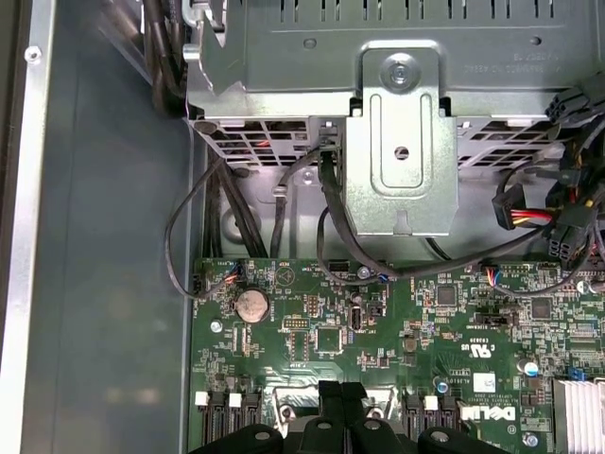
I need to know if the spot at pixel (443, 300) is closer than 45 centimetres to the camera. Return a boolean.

true

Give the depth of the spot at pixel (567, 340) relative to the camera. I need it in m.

0.227 metres

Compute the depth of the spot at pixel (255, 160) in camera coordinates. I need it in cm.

24.0 centimetres

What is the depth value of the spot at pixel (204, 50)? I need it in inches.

4.4 inches

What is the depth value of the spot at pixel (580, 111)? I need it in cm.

15.2 centimetres

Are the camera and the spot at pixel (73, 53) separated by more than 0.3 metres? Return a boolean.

false

